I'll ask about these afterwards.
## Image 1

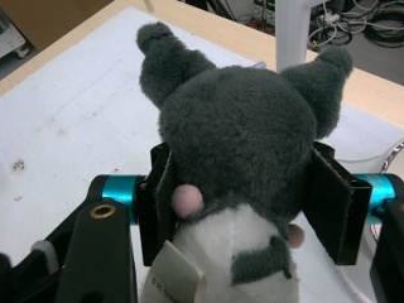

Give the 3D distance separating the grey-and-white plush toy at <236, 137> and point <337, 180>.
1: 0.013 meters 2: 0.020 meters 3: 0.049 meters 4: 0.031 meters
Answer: 4
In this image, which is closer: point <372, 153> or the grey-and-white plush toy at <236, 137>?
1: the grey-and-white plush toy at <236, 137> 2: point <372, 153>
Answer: 1
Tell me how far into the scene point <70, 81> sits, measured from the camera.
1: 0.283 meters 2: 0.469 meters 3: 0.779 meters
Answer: 2
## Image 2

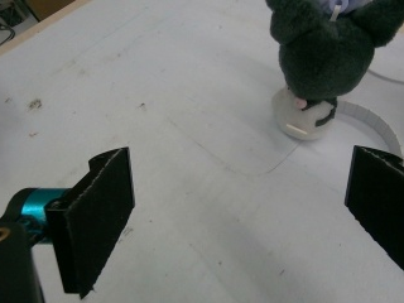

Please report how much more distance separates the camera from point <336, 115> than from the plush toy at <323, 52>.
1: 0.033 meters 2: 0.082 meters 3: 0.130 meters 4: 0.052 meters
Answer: 2
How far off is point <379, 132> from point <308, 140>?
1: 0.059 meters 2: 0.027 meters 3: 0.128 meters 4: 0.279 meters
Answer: 1
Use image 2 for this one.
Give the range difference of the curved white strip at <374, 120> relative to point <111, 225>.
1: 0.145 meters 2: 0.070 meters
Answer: 1
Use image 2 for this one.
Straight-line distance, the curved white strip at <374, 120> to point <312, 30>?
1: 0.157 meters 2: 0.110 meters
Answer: 2
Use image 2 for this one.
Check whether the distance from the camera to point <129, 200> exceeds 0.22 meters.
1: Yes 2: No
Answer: 2
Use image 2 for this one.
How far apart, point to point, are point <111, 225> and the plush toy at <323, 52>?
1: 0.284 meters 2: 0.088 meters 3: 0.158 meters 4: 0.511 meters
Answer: 3
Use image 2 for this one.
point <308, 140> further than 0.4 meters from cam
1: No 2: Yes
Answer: 1
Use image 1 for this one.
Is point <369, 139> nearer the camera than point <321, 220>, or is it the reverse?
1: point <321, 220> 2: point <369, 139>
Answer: 1
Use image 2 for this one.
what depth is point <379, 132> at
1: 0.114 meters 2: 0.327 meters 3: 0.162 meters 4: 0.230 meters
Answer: 4
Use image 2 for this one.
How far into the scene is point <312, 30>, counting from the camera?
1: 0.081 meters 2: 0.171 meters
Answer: 2
